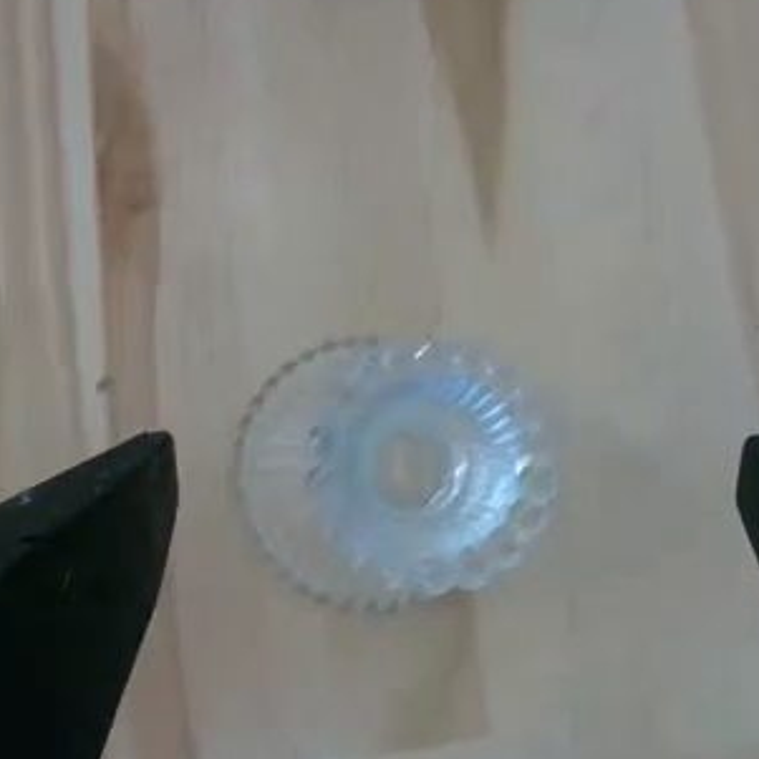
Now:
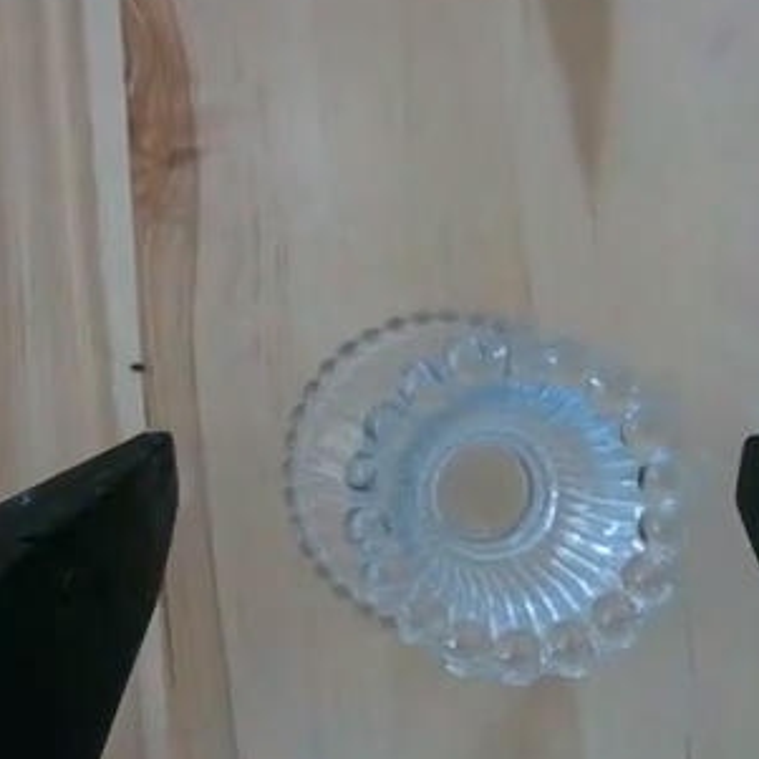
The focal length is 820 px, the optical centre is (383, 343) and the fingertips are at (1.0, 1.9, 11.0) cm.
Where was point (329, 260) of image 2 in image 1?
[271, 293]
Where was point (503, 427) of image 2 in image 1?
[424, 411]
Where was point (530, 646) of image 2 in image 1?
[445, 573]
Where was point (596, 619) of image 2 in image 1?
[490, 548]
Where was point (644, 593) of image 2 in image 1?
[525, 527]
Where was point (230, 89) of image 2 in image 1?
[186, 146]
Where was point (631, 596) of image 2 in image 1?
[516, 530]
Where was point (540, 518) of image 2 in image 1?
[452, 477]
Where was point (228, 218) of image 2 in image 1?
[184, 255]
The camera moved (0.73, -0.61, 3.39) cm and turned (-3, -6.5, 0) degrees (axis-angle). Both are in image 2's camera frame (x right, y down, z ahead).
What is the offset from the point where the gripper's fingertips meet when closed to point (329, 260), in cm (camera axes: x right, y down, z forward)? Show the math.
In image 1: (271, 293)
Lens distortion: small
Without the rotation = (271, 293) rotated by (3, 6.5, 0) degrees = (364, 250)
Parallax in x = 364 − 329 = 35 px
Pixels from centre = 364 − 383 = -19 px
Depth = (focal length × move right − pixels from centre × move ahead) / parallax = (820 × 0.73 − (-19) × 3.39) / 35 = (598.6 − (-64.41)) / 35 = 663.01 / 35 = 18.9 cm
Right of the camera = (x − centre x) × depth / focal length = (329 − 383) × 18.9 / 820 = -1.2 cm
Down from the camera = (y − centre y) × depth / focal length = (260 − 343) × 18.9 / 820 = -1.9 cm
Offset = (right, down, depth) − fingertips = (-1.2, -1.9, 18.9) − (1.0, 1.9, 11.0) = (-2.2, -3.8, 7.9) cm
If I closed now, would that point be between the fingertips? no
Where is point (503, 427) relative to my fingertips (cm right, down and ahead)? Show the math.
In image 1: (424, 411)
Lens distortion: small
Without the rotation = (424, 411) rotated by (3, 6.5, 0) degrees = (518, 368)
Parallax in y = 368 − 427 = -59 px
Pixels from centre = 368 − 343 = 25 px
Depth = (focal length × move down − pixels from centre × move ahead) / parallax = (820 × (-0.61) − 25 × 3.39) / (-59) = (-500.2 − 84.75) / (-59) = -584.95 / (-59) = 9.9 cm
Right of the camera = (x − centre x) × depth / focal length = (503 − 383) × 9.9 / 820 = 1.4 cm
Down from the camera = (y − centre y) × depth / focal length = (427 − 343) × 9.9 / 820 = 1.0 cm
Offset = (right, down, depth) − fingertips = (1.4, 1.0, 9.9) − (1.0, 1.9, 11.0) = (0.4, -0.9, -1.1) cm
If I closed now, would that point be between the fingertips? maybe
